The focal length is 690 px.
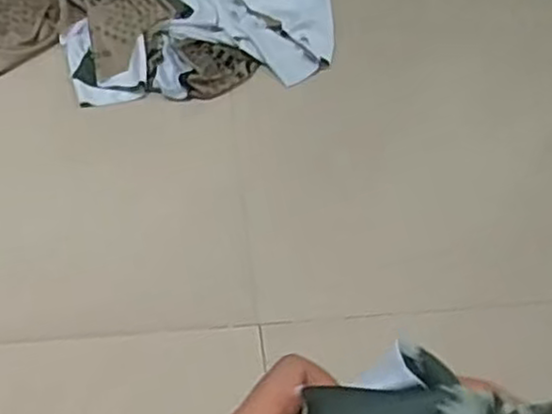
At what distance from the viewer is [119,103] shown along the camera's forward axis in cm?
104.1

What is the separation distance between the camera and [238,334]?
862 mm

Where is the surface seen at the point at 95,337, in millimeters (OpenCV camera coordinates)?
(-227, 159, 913)

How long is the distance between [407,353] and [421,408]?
0.057 meters

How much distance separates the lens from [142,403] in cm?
85.7

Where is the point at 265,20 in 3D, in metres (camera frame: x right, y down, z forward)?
(-0.018, -0.331, 1.184)

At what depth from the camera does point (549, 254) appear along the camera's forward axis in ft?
3.906

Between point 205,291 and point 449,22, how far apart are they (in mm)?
911

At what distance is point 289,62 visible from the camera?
1.125 metres

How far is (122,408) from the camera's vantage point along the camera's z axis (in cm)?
85.8

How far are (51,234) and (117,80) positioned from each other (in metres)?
0.267

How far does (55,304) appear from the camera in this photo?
3.009 feet

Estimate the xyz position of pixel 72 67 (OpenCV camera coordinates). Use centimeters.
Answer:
(-32.4, -22.5, 108.5)

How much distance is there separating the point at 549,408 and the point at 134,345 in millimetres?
652

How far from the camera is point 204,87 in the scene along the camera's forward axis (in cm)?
104.8

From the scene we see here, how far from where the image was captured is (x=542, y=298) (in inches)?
47.25
